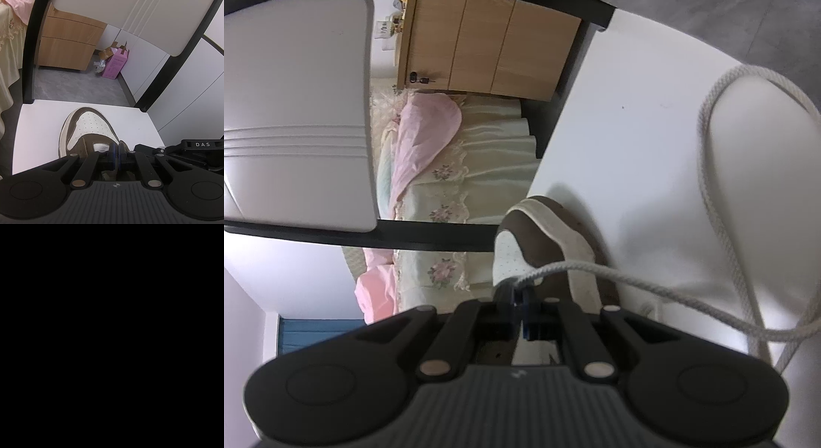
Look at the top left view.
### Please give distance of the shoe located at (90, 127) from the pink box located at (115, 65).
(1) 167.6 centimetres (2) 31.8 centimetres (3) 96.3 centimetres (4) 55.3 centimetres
(3)

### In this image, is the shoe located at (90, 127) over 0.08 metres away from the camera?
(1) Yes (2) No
(1)

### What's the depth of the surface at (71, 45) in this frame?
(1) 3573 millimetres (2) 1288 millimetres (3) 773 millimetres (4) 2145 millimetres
(3)

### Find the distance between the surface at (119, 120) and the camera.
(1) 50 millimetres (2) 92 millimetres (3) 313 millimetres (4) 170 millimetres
(3)

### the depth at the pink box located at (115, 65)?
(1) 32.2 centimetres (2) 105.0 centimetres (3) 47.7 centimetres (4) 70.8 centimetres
(2)

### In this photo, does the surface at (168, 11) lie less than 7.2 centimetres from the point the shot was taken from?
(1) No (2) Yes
(1)

